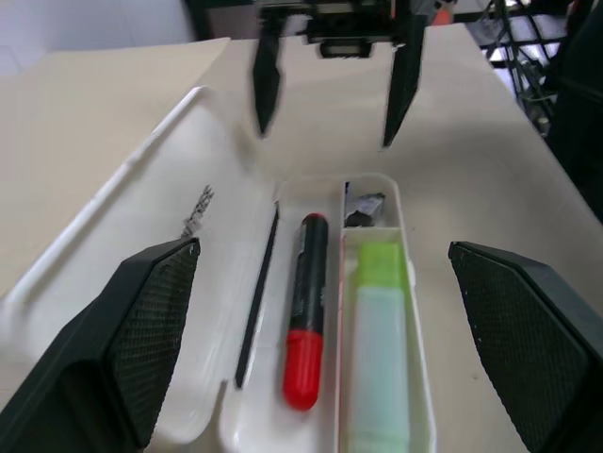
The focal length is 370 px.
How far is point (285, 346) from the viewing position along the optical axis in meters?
0.191

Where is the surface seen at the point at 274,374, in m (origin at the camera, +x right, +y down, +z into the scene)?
(-0.014, 0.077, 0.195)

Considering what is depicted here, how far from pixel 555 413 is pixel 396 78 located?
17.3cm

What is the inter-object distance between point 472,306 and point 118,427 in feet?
0.260

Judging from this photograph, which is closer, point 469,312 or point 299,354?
point 469,312

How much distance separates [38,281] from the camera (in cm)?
11.5

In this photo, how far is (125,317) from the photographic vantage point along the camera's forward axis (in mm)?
62

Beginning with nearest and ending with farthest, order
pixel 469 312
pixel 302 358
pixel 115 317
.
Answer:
pixel 115 317 < pixel 469 312 < pixel 302 358

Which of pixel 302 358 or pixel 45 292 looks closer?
pixel 45 292

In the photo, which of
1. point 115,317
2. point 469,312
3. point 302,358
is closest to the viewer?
point 115,317

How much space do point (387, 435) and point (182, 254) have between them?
124 mm

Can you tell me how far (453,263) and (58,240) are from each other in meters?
0.125

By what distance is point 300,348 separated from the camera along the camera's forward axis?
7.33 inches

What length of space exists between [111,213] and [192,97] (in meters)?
0.089

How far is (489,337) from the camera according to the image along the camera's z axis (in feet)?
0.268

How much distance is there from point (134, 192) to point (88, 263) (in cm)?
3.7

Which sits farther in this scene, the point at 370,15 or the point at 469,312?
the point at 370,15

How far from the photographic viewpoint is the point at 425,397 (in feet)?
0.546

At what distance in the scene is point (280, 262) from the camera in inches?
9.76

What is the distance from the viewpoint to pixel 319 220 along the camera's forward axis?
0.818 feet

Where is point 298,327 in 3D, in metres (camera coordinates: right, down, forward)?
(-0.002, 0.052, 0.195)

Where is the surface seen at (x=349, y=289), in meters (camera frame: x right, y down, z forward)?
(0.028, 0.036, 0.219)

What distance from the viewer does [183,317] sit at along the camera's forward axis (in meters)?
0.088
